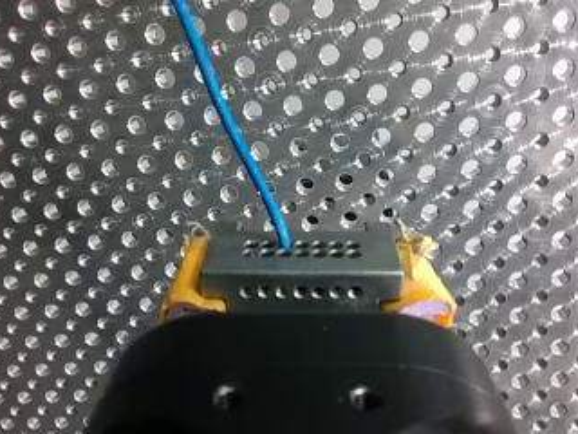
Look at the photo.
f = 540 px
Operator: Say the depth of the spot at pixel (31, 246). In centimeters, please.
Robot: Approximately 31.2 cm.
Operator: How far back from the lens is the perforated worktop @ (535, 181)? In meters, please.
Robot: Approximately 0.258 m.
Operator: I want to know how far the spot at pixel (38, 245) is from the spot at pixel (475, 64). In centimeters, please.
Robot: Approximately 24.7 cm.
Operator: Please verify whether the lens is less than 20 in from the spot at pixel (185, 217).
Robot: Yes.
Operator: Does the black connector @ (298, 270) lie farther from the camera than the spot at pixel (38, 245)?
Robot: No.
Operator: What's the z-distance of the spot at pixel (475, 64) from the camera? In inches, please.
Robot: Approximately 9.5 in.
